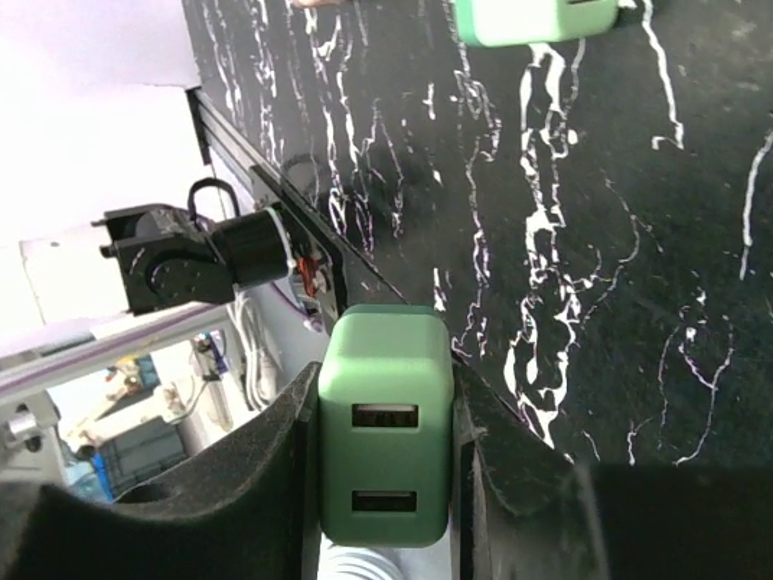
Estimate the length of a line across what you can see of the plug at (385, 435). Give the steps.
Physical span ≈ 5.1 cm
Endpoints: (385, 306), (385, 546)
Span in the image = 546 - 306 = 240 px
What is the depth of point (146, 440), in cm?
150.7
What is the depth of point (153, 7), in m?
0.678
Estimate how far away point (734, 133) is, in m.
0.154
